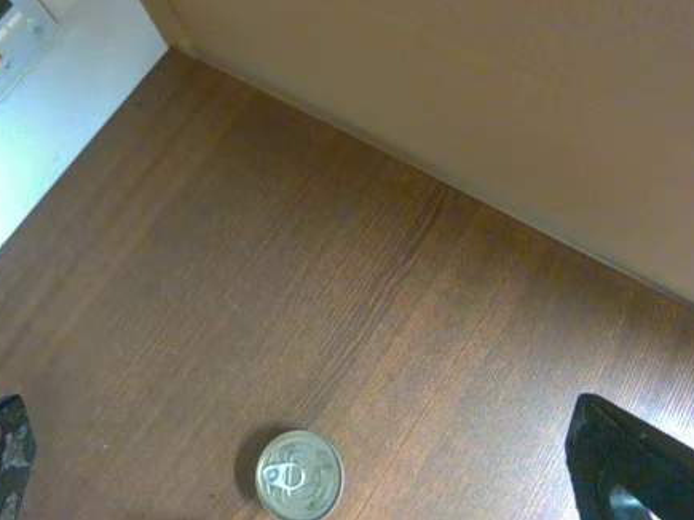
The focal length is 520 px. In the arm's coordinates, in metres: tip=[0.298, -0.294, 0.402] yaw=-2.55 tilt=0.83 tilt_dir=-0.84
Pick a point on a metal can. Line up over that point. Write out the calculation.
Metal can: pixel (299, 472)
Spot straight below the gripper: (371, 441)
Error right in the picture ≈ -0.061 m
Error up in the picture ≈ -0.026 m
Picture right, in the arm's axes = (cos(yaw), sin(yaw)) = (cos(-2.55), sin(-2.55)) = (-0.830, -0.558)
Picture up, in the arm's axes = (-sin(yaw), cos(yaw)) = (0.558, -0.830)
Move = error right × picture right + error up × picture up = -0.061 × (-0.830, -0.558) + (-0.026) × (0.558, -0.830) = (0.036, 0.056) m
Goal = tip + move = (0.298, -0.294) + (0.036, 0.056) = (0.334, -0.238) m
Distance to move = √(0.036² + 0.056²) = 0.067 m
Lined up already (within 0.02 m)? 0.067 ≥ 0.02, so no
